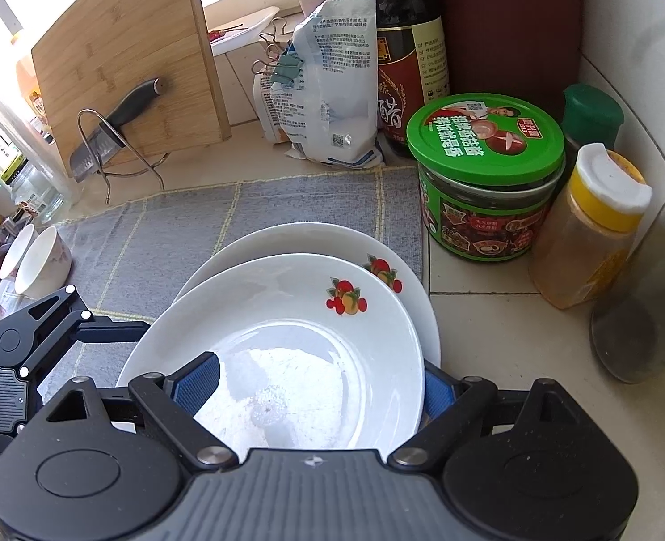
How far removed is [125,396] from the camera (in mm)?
76

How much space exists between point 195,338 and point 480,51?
0.28 m

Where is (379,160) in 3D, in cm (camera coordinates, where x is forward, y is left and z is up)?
(28.3, -4.2, 9.7)

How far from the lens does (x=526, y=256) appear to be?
8.30 inches

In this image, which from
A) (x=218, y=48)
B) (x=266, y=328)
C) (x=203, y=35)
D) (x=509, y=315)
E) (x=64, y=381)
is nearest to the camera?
(x=266, y=328)

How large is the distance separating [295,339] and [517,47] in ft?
0.83

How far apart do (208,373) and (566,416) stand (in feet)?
0.39

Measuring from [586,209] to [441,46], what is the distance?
0.16 m

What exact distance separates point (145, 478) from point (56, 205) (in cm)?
71.5

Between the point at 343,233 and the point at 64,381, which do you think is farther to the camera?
the point at 64,381

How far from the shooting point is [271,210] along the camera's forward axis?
0.30 meters

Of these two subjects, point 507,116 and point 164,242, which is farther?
point 164,242

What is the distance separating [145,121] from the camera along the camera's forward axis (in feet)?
1.00

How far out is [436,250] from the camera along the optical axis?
233 mm

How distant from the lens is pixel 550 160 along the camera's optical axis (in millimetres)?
146

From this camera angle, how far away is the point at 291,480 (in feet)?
0.16

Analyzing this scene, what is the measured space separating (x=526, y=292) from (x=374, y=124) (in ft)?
0.57

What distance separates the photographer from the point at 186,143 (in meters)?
0.31

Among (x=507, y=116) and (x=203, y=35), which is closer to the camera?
(x=507, y=116)

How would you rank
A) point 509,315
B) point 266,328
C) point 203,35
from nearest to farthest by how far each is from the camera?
1. point 266,328
2. point 509,315
3. point 203,35

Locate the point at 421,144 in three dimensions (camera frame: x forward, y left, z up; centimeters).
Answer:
(18.3, -5.3, 7.4)

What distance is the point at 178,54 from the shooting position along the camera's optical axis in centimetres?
24.6

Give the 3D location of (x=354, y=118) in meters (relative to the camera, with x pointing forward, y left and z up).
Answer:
(0.248, -0.019, 0.122)
